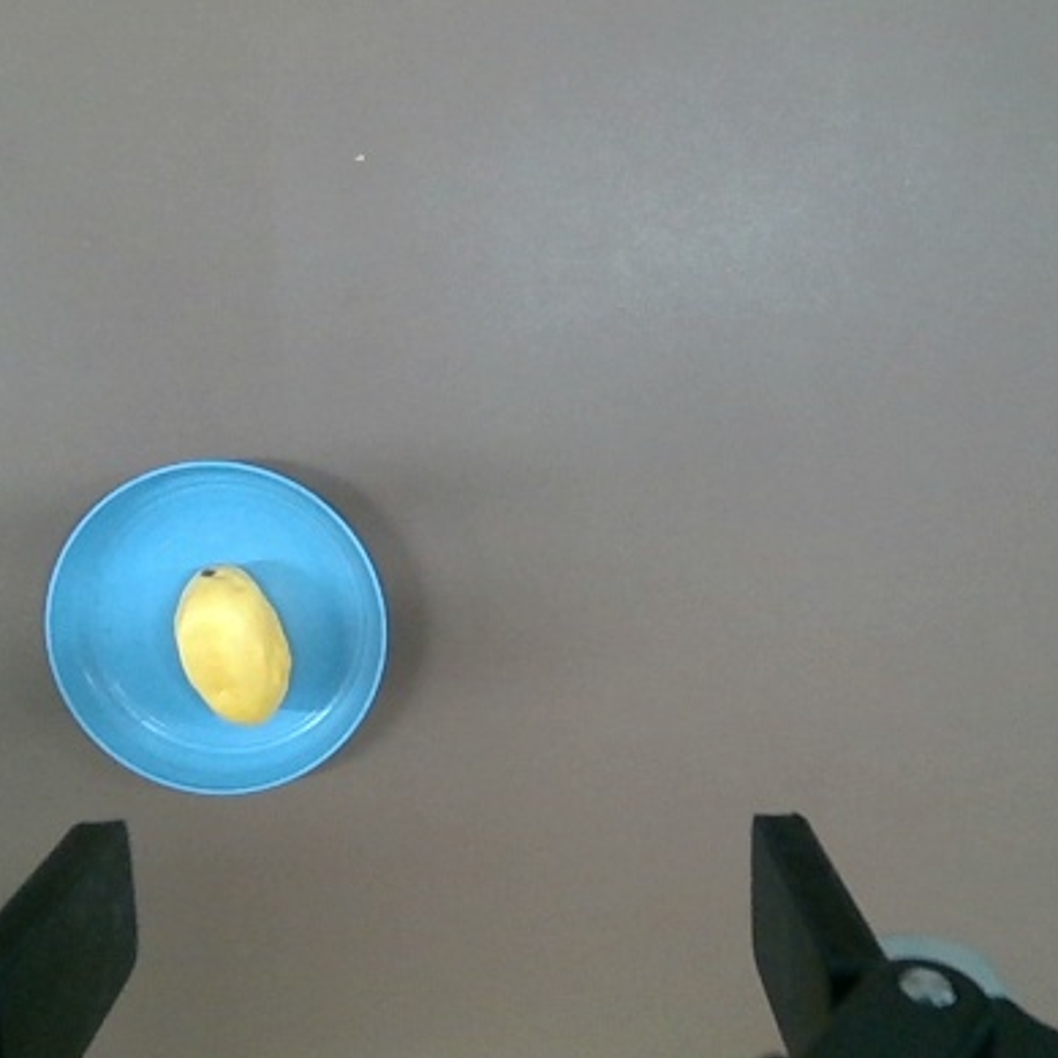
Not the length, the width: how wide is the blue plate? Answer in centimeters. roughly 19.6 cm
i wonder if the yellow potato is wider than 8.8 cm No
